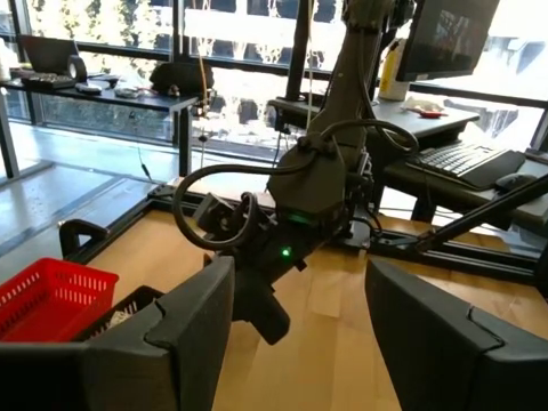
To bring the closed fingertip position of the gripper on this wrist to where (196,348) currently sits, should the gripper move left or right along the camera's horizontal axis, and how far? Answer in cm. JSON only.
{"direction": "left", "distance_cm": 2.2}

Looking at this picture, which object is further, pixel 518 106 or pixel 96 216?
pixel 518 106

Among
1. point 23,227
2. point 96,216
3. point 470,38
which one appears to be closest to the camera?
point 470,38

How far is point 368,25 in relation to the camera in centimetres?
40.5

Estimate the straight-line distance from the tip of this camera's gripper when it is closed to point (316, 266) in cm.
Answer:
51.7

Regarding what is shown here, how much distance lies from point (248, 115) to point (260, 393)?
9.818 ft

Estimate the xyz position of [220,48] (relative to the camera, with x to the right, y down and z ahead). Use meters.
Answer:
(-0.444, -1.306, 3.066)

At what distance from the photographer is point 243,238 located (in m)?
0.34

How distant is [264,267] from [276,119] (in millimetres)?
882

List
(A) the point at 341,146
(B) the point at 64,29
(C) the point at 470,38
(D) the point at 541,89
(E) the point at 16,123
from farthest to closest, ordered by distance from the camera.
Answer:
(E) the point at 16,123
(B) the point at 64,29
(D) the point at 541,89
(C) the point at 470,38
(A) the point at 341,146

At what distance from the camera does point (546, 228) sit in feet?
2.45

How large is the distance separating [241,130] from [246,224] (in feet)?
9.89

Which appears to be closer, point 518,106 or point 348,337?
point 348,337

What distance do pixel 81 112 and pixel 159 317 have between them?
384.7 centimetres

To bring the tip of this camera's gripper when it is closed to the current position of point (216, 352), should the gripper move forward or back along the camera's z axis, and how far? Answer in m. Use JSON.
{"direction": "back", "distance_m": 0.025}

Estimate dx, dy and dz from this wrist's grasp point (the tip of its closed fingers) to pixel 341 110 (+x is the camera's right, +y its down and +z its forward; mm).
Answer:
(64, -121, 284)

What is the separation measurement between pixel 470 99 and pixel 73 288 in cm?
333.0

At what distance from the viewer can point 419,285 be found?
8.4 centimetres

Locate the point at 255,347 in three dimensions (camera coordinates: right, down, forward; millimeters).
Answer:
(-23, 172, 445)

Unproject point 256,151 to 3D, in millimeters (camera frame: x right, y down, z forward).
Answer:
(-161, -484, 3307)

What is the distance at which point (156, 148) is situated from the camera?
342.9 centimetres

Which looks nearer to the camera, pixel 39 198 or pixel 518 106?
pixel 39 198

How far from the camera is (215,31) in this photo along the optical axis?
3023mm

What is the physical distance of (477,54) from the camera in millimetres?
1140

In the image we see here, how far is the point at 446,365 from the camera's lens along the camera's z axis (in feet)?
0.22

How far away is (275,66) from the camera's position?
3044mm

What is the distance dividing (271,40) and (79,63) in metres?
1.52
